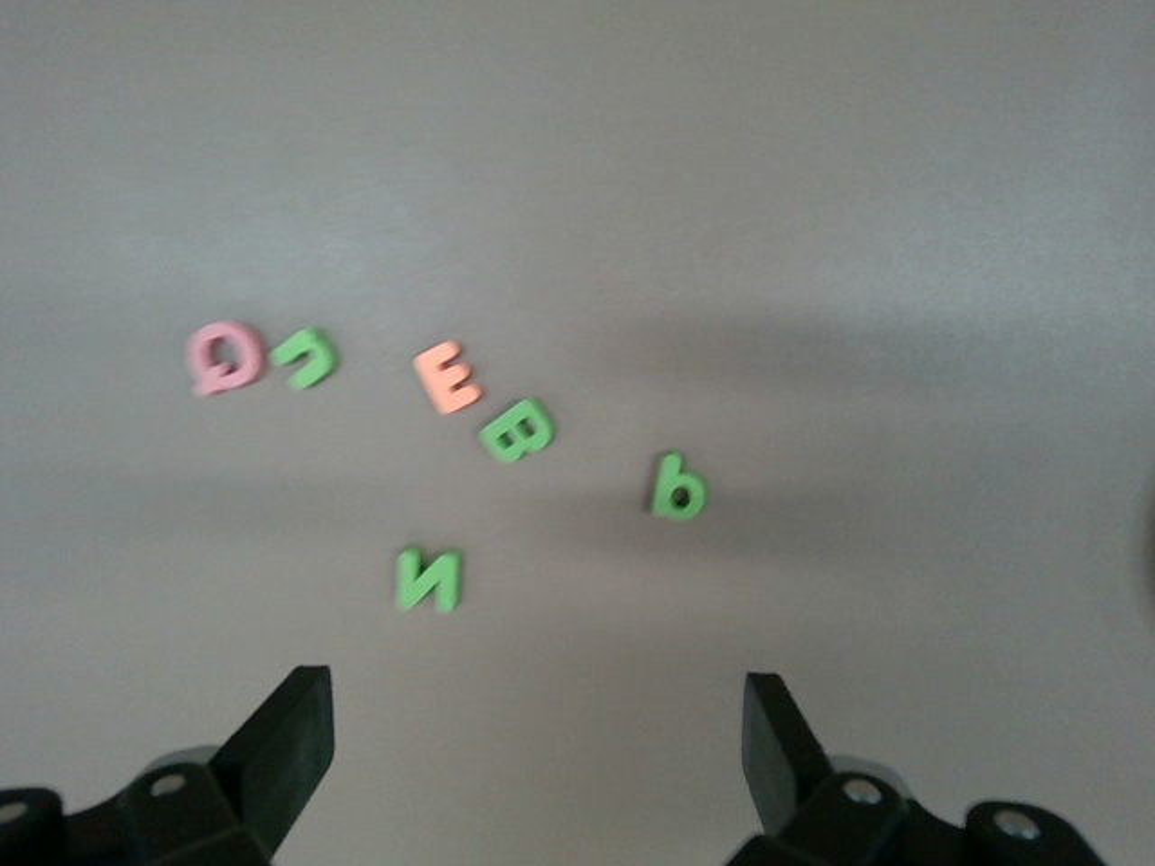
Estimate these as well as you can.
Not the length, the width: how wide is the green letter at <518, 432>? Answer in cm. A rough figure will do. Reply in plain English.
I'd say 2 cm.
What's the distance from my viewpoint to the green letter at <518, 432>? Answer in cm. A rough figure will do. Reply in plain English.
Roughly 35 cm.
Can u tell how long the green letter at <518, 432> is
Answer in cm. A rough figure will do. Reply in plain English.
Somewhere around 3 cm.
